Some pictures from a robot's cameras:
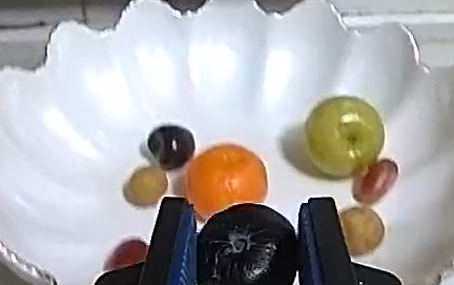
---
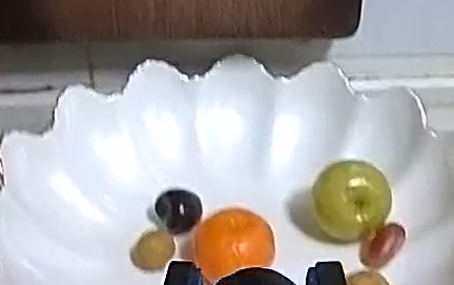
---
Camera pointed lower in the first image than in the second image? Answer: yes
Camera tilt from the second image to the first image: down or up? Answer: down
